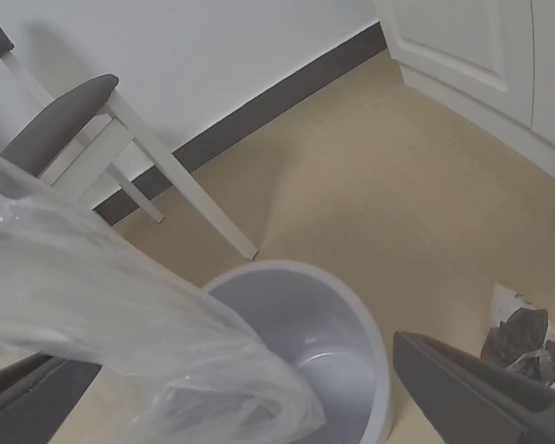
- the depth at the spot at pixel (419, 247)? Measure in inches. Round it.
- The camera sees the spot at pixel (419, 247) at a depth of 20 inches.
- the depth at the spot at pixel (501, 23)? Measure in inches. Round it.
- The camera sees the spot at pixel (501, 23) at a depth of 13 inches.
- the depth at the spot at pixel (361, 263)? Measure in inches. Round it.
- The camera sees the spot at pixel (361, 263) at a depth of 21 inches.
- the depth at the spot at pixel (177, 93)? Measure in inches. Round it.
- The camera sees the spot at pixel (177, 93) at a depth of 31 inches.
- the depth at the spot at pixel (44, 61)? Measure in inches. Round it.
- The camera sees the spot at pixel (44, 61) at a depth of 24 inches.
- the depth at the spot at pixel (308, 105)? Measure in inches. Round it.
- The camera sees the spot at pixel (308, 105) at a depth of 35 inches.
